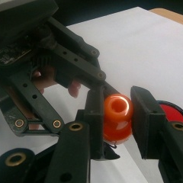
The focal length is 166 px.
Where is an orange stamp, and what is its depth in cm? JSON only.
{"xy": [117, 116], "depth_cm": 9.1}
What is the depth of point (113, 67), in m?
0.317
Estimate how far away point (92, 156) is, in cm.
7.6
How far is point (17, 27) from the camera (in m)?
0.087
